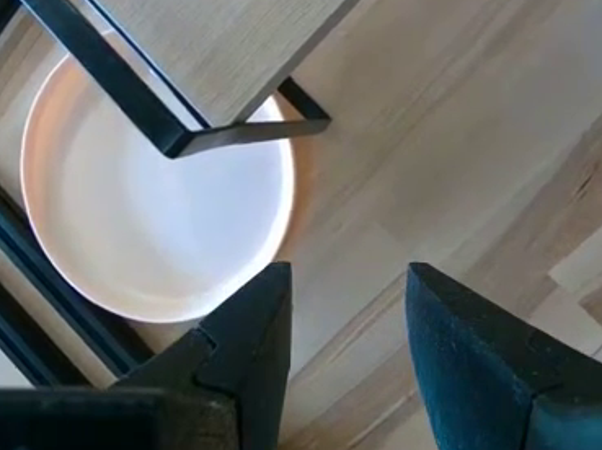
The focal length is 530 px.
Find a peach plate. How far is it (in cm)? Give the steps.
Pixel: (149, 191)
Edge pixels: (20, 157), (276, 255)
Apparent size = √((276 - 20)² + (255 - 157)²) = 274 px
Real size ≈ 18.4 cm
Distance = focal length · real size / apparent size = 530 · 18.4 / 274 = 35.6 cm
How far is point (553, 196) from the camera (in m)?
0.293
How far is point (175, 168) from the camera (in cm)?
34.4
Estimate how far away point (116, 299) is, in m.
0.348
